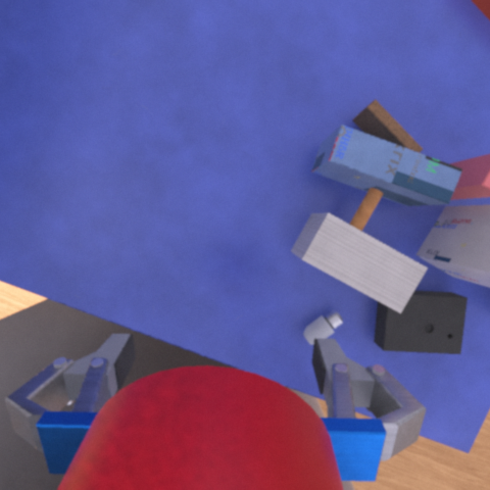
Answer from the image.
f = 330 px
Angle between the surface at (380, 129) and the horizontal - 89 degrees
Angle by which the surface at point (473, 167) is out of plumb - 0 degrees
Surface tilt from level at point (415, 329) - 0 degrees
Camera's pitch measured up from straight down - 5 degrees
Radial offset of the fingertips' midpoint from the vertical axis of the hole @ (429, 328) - 19.1 centimetres
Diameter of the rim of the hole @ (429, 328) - 0.9 centimetres
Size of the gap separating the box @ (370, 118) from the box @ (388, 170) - 0.5 centimetres
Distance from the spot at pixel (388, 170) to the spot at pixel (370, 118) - 6.3 centimetres
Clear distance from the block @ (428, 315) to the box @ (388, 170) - 8.3 centimetres
